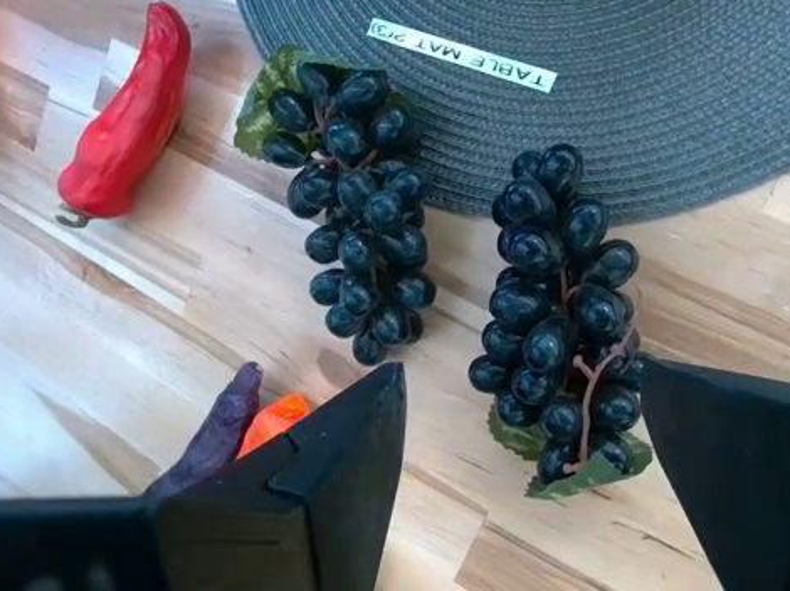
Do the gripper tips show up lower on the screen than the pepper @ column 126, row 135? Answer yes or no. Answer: Yes.
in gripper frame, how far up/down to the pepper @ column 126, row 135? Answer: The gripper should go 3.2 centimetres up.
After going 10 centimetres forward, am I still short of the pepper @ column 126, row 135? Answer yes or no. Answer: Yes
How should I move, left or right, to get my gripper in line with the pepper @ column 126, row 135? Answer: Going by the photo, left.
